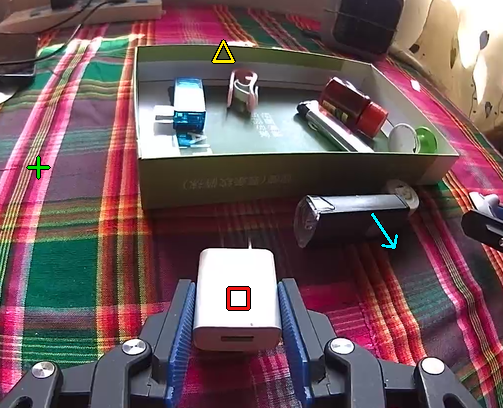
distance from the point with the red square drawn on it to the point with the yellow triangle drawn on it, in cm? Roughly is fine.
21
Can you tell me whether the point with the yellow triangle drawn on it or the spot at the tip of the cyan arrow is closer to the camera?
spot at the tip of the cyan arrow
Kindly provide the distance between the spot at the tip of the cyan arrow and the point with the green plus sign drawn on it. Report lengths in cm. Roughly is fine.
23
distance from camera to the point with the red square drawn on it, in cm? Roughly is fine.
11
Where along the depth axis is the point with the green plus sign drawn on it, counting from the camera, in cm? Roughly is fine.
16
